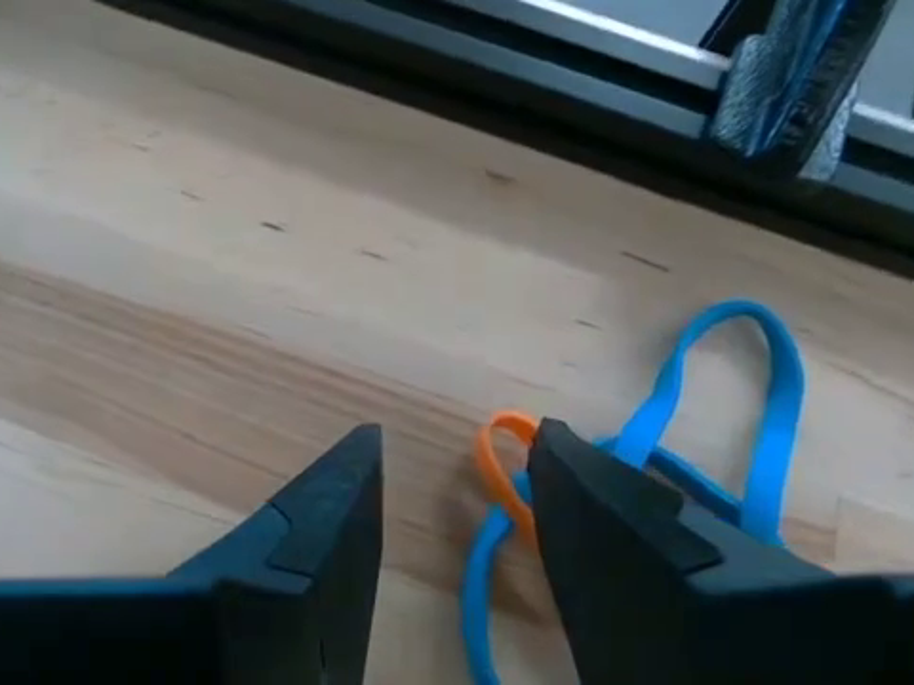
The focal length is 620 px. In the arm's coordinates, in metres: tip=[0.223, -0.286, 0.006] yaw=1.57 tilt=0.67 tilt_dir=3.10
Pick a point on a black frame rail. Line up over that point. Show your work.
Black frame rail: pixel (585, 115)
Spot straight below the gripper: (456, 456)
Offset right in the picture ≈ 0.028 m
Offset up in the picture ≈ 0.069 m
Picture right, in the arm's axes = (cos(yaw), sin(yaw)) = (cos(1.57), sin(1.57)) = (0.001, 1.000)
Picture up, in the arm's axes = (-sin(yaw), cos(yaw)) = (-1.000, 0.001)
Move = offset right · picture right + offset up · picture up = 0.028 · (0.001, 1.000) + 0.069 · (-1.000, 0.001) = (-0.069, 0.028) m
Goal = tip + move = (0.223, -0.286) + (-0.069, 0.028) = (0.154, -0.258) m
Distance to move = √((-0.069)² + 0.028²) = 0.074 m
Lined up before moving (within 0.02 m)? 0.074 ≥ 0.02, so no
